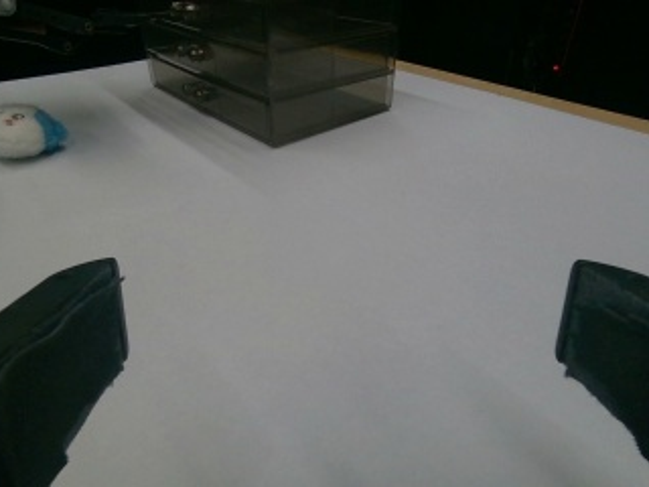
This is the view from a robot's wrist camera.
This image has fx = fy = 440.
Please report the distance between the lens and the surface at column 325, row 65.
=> Its depth is about 33.6 cm.
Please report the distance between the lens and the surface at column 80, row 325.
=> Its depth is about 6.9 cm.
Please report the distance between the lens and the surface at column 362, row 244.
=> Its depth is about 23.7 cm.
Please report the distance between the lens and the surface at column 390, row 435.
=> Its depth is about 14.6 cm.
